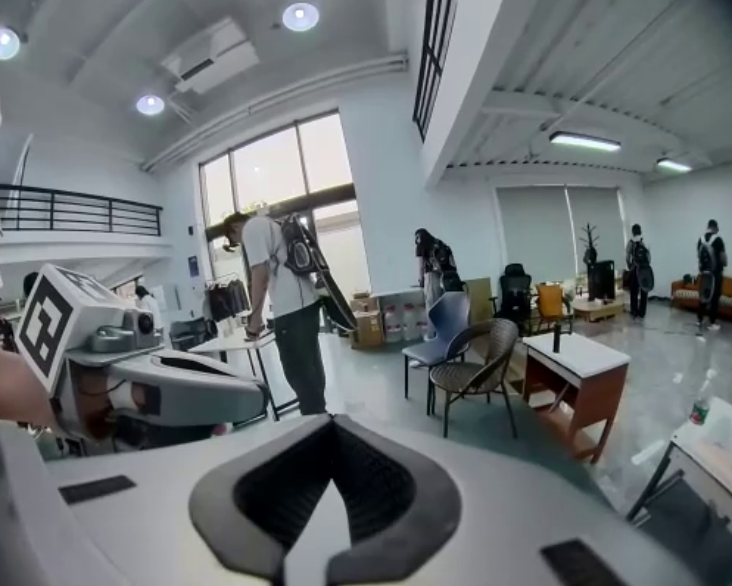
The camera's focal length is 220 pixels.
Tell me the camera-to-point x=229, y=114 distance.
3.29 meters
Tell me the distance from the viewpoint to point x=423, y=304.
3.49 meters
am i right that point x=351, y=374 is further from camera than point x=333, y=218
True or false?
false
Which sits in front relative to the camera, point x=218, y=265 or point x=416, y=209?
point x=416, y=209
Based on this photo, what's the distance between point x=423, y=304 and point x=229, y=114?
5.18 meters
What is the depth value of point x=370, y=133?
3.75 meters
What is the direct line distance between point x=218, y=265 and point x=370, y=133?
4.39 meters
